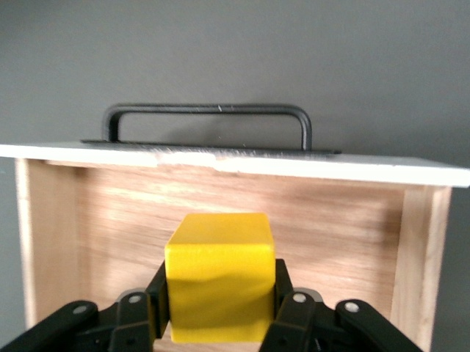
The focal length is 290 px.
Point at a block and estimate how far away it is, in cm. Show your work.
Position in the image: (219, 254)
Edges: (167, 277), (275, 277)
Size in the image = 275 - 167 = 108 px
Physical size ~ 4.8 cm
Depth = focal length * physical size / size in the image = 290 * 4.8 / 108 = 12.9 cm
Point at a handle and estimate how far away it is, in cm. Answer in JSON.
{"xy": [113, 115], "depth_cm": 21.9}
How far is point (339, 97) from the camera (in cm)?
29.6
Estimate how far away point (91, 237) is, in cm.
28.8
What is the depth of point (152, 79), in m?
0.333
